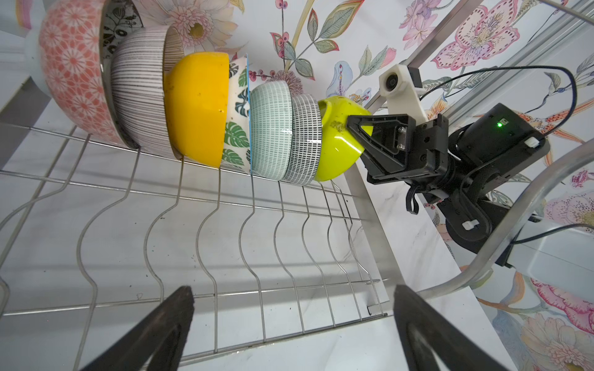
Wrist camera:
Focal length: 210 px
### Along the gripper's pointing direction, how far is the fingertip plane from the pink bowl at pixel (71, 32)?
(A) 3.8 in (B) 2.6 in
(A)

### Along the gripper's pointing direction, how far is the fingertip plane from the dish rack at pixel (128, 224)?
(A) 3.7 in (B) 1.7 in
(A)

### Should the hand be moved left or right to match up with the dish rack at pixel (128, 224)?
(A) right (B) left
(B)

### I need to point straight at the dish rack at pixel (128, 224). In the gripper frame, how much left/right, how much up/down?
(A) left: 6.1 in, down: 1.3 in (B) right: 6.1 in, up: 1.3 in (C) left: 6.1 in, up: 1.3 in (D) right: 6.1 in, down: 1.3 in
(A)

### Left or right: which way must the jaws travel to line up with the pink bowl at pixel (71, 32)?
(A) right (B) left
(B)

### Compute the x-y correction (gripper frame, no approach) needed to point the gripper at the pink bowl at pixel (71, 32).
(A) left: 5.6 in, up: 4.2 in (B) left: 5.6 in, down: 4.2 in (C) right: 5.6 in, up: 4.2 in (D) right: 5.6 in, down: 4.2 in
(A)

